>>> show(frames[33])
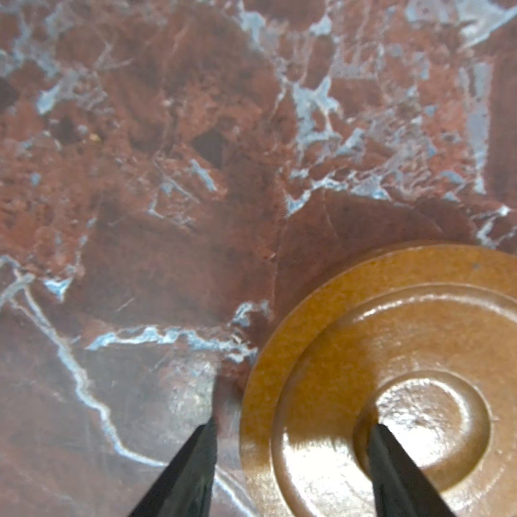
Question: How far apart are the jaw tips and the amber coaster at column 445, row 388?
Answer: Approximately 1.9 in.

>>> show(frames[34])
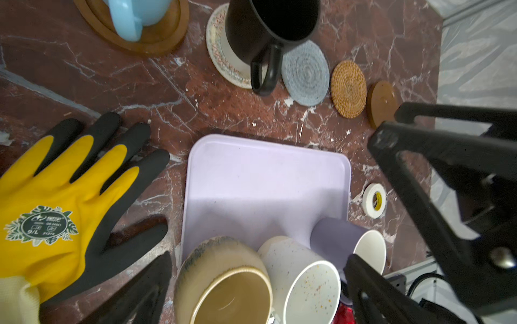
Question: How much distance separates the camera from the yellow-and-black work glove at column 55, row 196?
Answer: Approximately 6.3 in.

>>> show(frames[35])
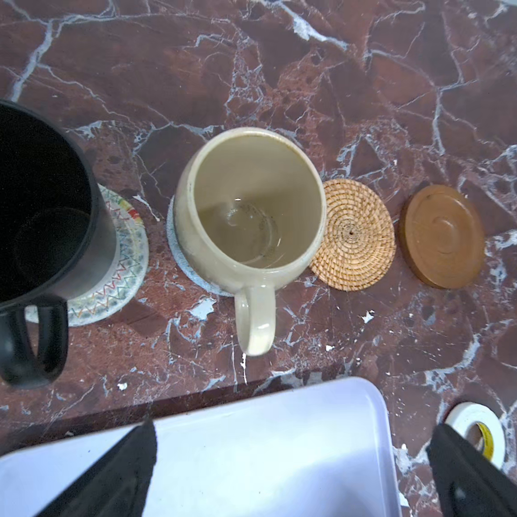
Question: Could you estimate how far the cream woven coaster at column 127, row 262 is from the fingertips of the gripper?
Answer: Approximately 7.8 in.

